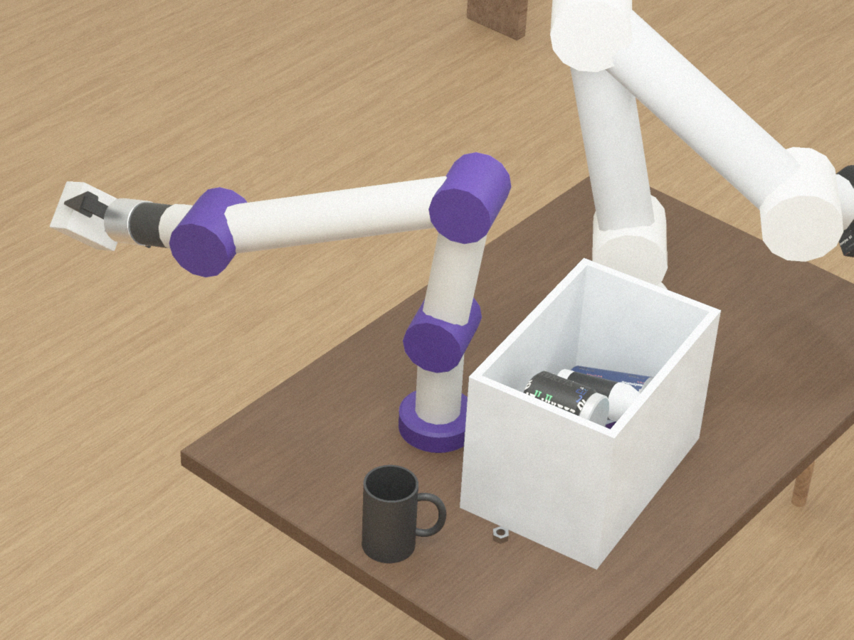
[request] I'm wondering how far the mug seen at (393, 513) is from the spot at pixel (810, 29).
A) 1.8 m
B) 3.0 m
C) 1.1 m
[reply] B
[request] How much is the distance from the spot at pixel (508, 391) to the nut seen at (500, 532)?
A) 0.1 m
B) 0.2 m
[reply] B
[request] Which is the far one, the mug seen at (393, 513) or the spot at pixel (489, 347)?
A) the mug seen at (393, 513)
B) the spot at pixel (489, 347)
[reply] B
[request] Any idea how far the spot at pixel (489, 347) is from the spot at pixel (671, 461)?
A) 0.4 m
B) 0.7 m
C) 0.2 m
[reply] A
[request] Find out if the nut seen at (500, 532) is farther than 1 m from the camera
A) Yes
B) No
[reply] A
[request] What's the range from the camera to the spot at pixel (671, 461)?
A) 5.6 m
B) 1.2 m
C) 0.5 m
D) 2.6 m
[reply] D
[request] Please report the distance between the lens and the spot at pixel (446, 5).
A) 5.1 m
B) 3.3 m
C) 12.1 m
D) 7.8 m
[reply] A
